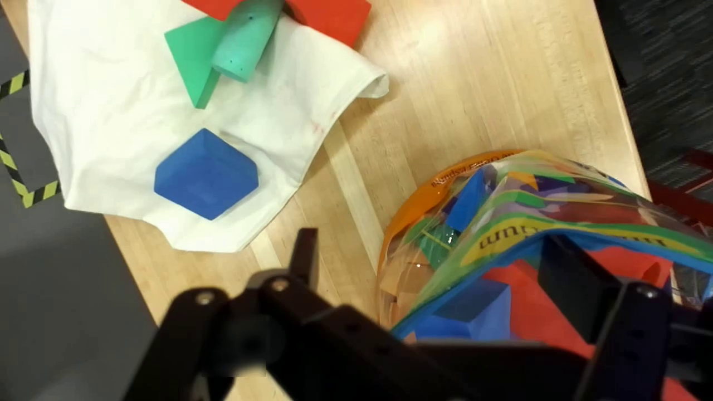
Prompt: Not the length, the width: how wide is the blue block?
Response: 0.083 metres.

Prompt: Camera-to-blue block range?
Response: 0.411 metres.

Prompt: Length of the straight line joining the blue block seen at (205, 173) and the white cloth seen at (111, 128)?
Response: 0.111 metres.

